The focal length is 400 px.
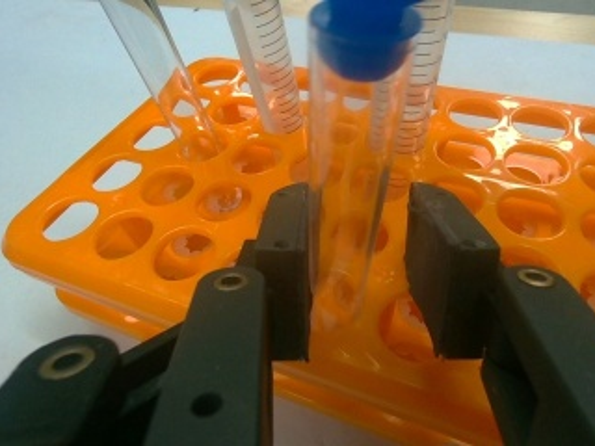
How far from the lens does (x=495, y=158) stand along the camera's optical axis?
5.04 inches

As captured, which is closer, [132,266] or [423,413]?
[423,413]

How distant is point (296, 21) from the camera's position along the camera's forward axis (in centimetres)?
33.1

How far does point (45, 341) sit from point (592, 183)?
202 mm

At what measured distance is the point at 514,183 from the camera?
0.391 ft

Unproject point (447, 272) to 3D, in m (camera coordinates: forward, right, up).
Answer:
(0.073, 0.028, -0.009)

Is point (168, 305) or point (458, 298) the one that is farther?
point (168, 305)

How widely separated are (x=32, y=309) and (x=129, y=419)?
137 millimetres

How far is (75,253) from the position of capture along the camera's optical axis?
0.125m

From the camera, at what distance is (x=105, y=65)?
31.5 cm

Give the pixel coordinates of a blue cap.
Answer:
[365, 39]

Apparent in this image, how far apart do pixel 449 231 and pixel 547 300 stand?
21 millimetres

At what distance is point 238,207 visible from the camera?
0.132 metres

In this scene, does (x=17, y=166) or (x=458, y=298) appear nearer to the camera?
(x=458, y=298)

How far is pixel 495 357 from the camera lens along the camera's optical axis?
72 mm

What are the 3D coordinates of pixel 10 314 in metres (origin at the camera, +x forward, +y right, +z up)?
(0.173, -0.117, -0.038)

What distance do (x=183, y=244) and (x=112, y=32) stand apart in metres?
0.312

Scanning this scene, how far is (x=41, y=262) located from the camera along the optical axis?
126mm
